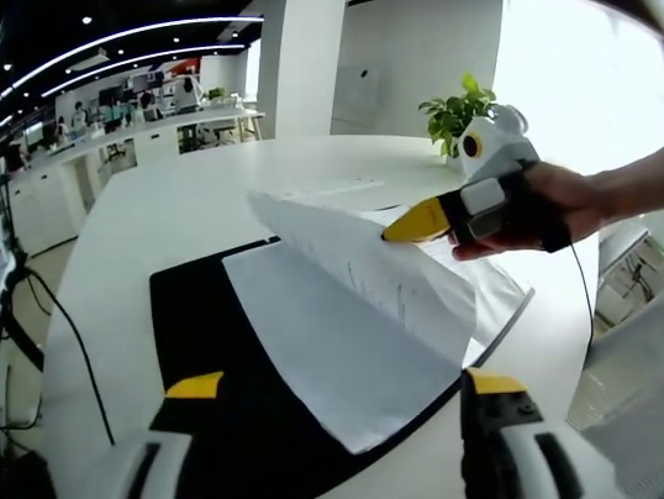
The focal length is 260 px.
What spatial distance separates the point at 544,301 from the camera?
30.9cm

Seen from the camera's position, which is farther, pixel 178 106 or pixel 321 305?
pixel 178 106

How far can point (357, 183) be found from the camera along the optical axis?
623mm

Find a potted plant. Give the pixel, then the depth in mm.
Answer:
(452, 116), 756 mm

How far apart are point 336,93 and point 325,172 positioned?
3.33m

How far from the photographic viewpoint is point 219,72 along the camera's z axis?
531.5 centimetres

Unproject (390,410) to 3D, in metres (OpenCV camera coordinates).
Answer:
(0.049, 0.137, 0.187)

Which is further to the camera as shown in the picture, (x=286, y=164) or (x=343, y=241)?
(x=286, y=164)

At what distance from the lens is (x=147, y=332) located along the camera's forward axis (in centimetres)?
22.6

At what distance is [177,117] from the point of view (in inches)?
88.35

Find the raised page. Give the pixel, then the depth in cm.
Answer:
(365,269), 19.5 cm

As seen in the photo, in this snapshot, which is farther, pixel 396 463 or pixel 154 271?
pixel 154 271

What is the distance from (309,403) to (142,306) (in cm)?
23.3

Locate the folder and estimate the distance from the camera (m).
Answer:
(193,306), 0.268 m

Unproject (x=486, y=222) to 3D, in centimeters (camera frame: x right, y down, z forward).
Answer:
(12.2, -2.2, 18.0)

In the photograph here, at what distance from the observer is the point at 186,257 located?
0.34 m

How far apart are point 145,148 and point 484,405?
7.964ft

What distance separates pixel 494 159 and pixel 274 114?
2835 mm

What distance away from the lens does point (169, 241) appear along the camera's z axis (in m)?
0.37

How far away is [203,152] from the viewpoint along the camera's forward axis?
832 millimetres
